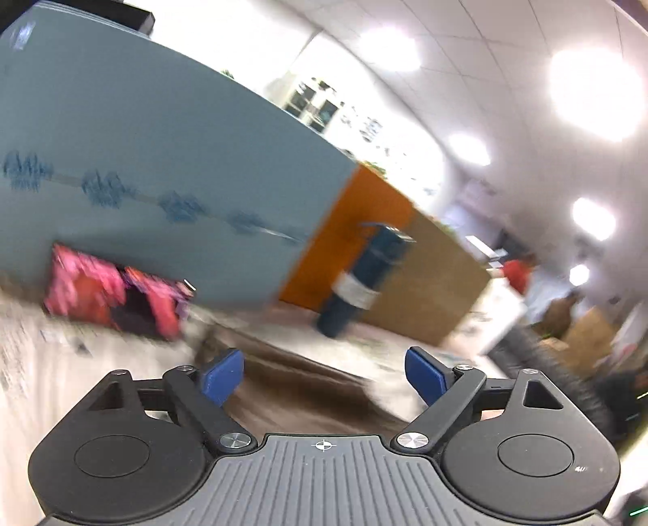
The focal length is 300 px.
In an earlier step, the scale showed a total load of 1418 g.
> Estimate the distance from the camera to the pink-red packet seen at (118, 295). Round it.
23 cm, roughly.
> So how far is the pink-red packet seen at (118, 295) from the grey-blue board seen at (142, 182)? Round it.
It comes to 11 cm.
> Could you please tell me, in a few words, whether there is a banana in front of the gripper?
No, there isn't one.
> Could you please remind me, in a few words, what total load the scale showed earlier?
It was 1418 g.
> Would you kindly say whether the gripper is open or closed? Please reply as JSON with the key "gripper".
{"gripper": "open"}
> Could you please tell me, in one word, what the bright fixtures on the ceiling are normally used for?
Lighting
